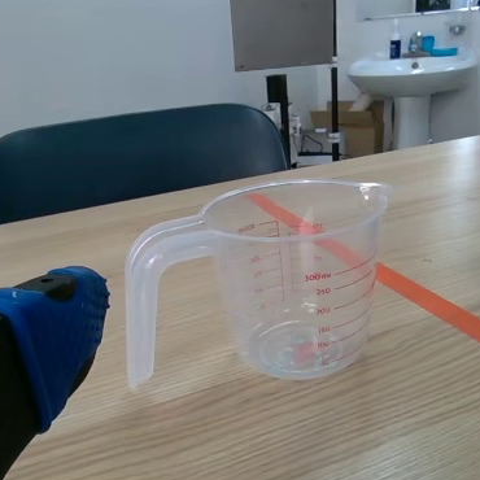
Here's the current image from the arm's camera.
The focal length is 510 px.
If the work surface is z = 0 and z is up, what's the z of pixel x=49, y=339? About 12.0 cm.
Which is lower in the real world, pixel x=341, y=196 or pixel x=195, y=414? Pixel x=195, y=414.
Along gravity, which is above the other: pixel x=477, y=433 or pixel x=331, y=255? Pixel x=331, y=255.
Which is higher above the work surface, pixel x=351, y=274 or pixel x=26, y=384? Pixel x=26, y=384.
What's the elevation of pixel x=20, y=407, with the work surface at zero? About 11.2 cm.
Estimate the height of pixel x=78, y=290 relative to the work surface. About 12.4 cm.
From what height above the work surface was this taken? About 16.8 cm.
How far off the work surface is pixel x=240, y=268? About 7.2 cm.
